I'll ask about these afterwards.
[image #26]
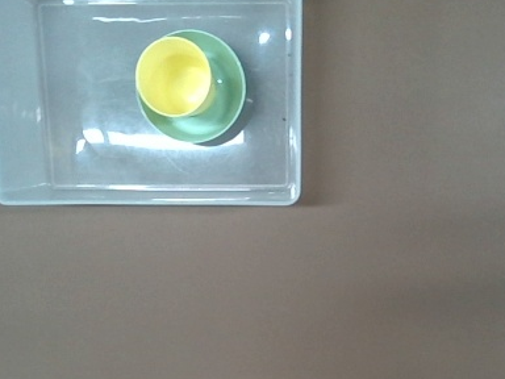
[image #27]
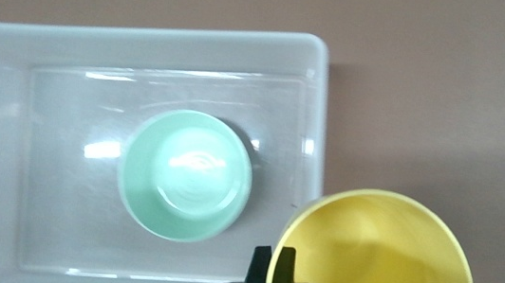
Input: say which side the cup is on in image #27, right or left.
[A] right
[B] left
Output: A
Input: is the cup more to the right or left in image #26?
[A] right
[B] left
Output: B
